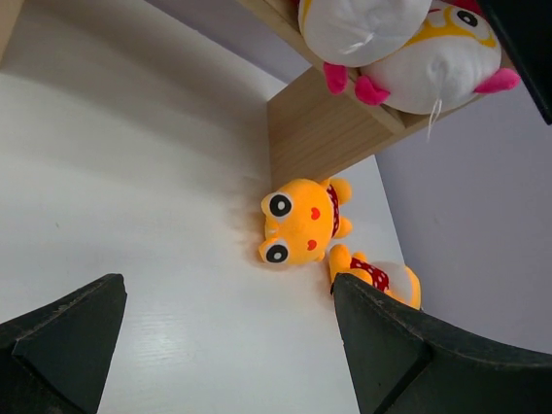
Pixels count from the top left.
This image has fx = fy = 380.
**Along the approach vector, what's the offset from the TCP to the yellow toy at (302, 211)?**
24.5 centimeters in the pointing direction.

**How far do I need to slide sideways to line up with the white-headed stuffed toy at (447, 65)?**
Should be 18.6 centimeters right.

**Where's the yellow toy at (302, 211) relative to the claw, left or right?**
Confirmed: right.

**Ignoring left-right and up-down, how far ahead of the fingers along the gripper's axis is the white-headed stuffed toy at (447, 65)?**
Close to 24.4 centimeters.

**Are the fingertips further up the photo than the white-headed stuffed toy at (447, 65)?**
No.

